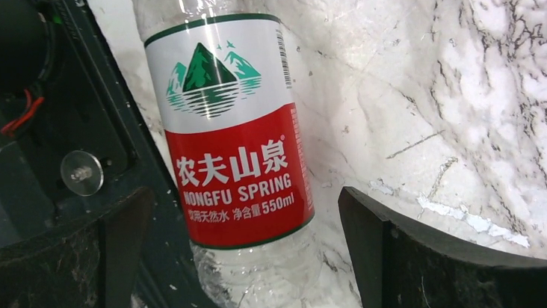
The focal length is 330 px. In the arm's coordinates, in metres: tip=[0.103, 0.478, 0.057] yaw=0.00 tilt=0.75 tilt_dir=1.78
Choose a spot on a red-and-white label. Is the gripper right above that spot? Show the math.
Red-and-white label: pixel (217, 57)
Spot straight below the gripper: (243, 193)
Gap right in the picture ≈ -0.005 m
Gap up in the picture ≈ 0.057 m
Picture right, in the arm's axes = (cos(yaw), sin(yaw)) = (cos(0.00), sin(0.00)) = (1.000, 0.000)
Picture up, in the arm's axes = (-sin(yaw), cos(yaw)) = (0.000, 1.000)
Move = gap right · picture right + gap up · picture up = -0.005 · (1.000, 0.000) + 0.057 · (0.000, 1.000) = (-0.005, 0.057) m
New position = tip + move = (0.103, 0.478) + (-0.005, 0.057) = (0.098, 0.535) m
Length of the move = √((-0.005)² + 0.057²) = 0.057 m
Lined up (within 0.02 m)? 0.057 ≥ 0.02, so no
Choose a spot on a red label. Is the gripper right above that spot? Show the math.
Red label: pixel (238, 162)
Spot straight below the gripper: (243, 193)
Gap right in the picture ≈ 0.002 m
Gap up in the picture ≈ 0.018 m
Picture right, in the arm's axes = (cos(yaw), sin(yaw)) = (cos(0.00), sin(0.00)) = (1.000, 0.000)
Picture up, in the arm's axes = (-sin(yaw), cos(yaw)) = (0.000, 1.000)
Move = gap right · picture right + gap up · picture up = 0.002 · (1.000, 0.000) + 0.018 · (0.000, 1.000) = (0.002, 0.018) m
New position = tip + move = (0.103, 0.478) + (0.002, 0.018) = (0.105, 0.496) m
Length of the move = √(0.002² + 0.018²) = 0.018 m
Lined up (within 0.02 m)? 0.018 < 0.02, so yes
